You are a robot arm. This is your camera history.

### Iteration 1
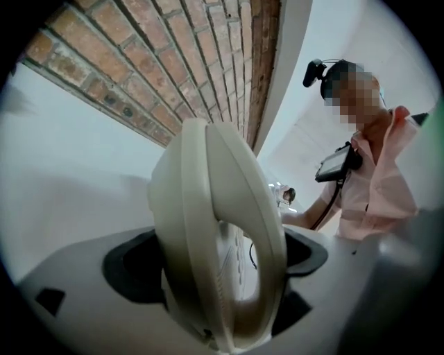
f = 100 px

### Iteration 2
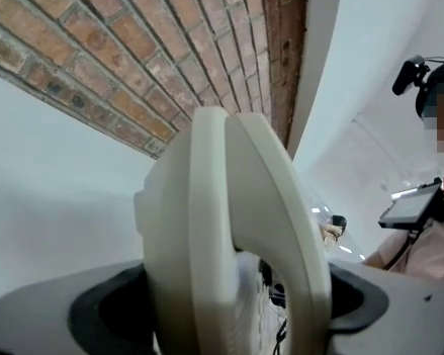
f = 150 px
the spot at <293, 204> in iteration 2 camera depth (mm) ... 57
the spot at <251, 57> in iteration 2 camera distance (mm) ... 408
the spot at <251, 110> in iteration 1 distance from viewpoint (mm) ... 641
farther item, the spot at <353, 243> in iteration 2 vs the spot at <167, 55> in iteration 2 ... spot at <353, 243> in iteration 2
